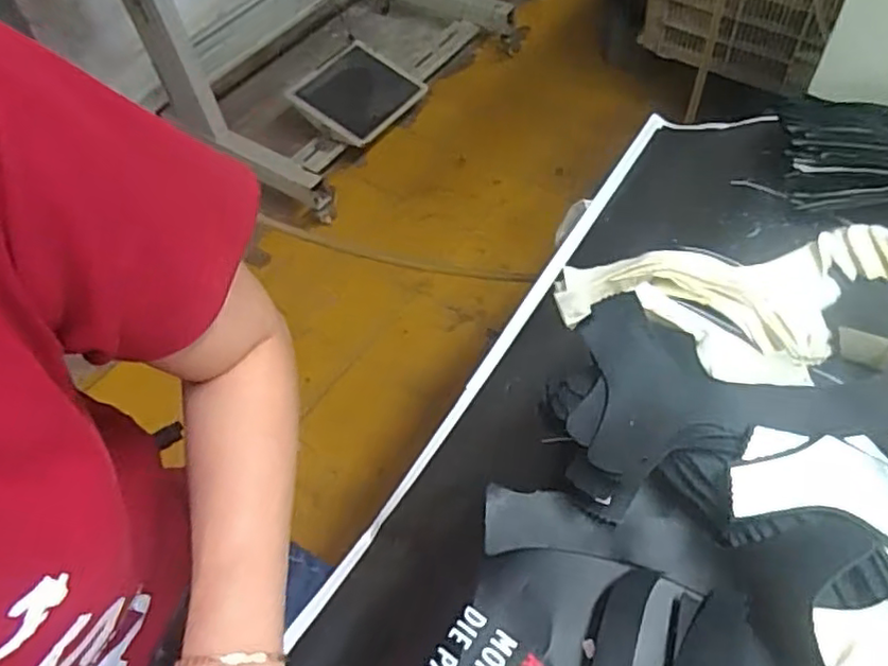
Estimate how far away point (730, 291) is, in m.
0.414
